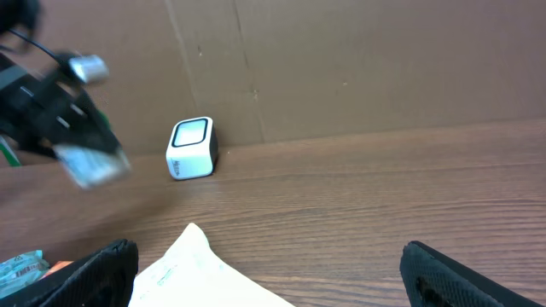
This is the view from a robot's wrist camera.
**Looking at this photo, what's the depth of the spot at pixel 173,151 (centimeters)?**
I'd estimate 55.1 centimeters.

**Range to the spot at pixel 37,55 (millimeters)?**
Depth: 687 millimeters.

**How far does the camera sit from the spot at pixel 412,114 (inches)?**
22.8 inches or so.

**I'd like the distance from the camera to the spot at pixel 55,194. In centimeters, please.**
I'd estimate 61.9 centimeters.

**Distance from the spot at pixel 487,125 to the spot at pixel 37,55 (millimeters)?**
I'd say 1044 millimeters.

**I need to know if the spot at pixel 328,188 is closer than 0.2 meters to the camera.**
no

